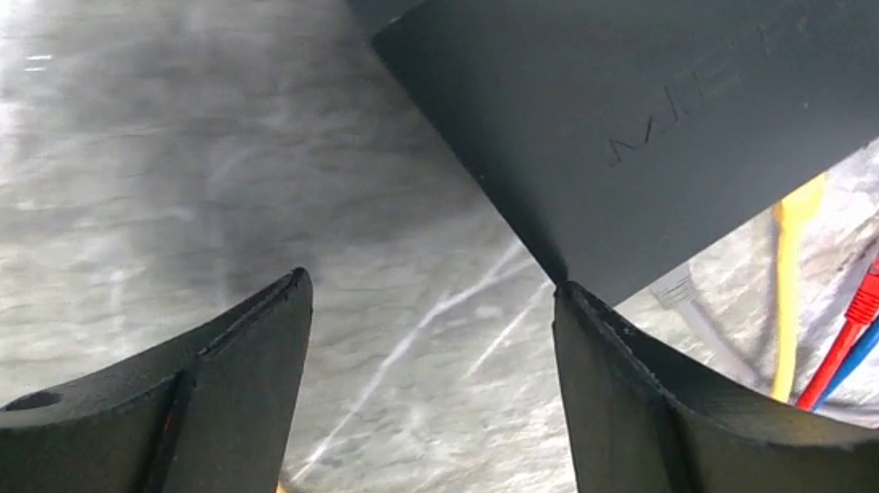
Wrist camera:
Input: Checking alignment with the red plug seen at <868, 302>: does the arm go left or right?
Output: Right
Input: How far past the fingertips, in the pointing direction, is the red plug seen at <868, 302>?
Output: 0.046 meters
